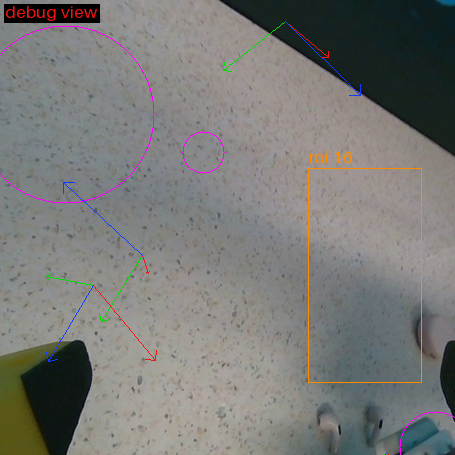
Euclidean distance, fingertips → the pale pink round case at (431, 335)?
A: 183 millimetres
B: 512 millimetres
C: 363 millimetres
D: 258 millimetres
C
